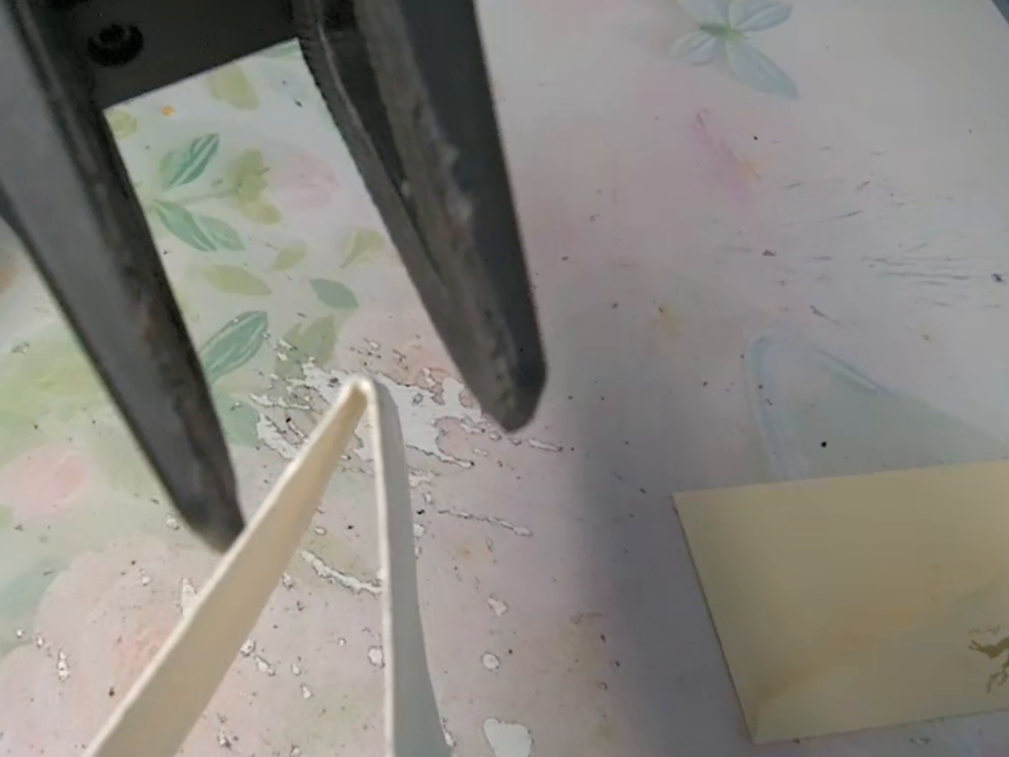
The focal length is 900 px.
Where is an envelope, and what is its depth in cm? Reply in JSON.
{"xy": [951, 590], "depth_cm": 41.4}
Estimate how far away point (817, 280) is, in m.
0.51
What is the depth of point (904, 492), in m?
0.44
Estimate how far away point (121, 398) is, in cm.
7.7
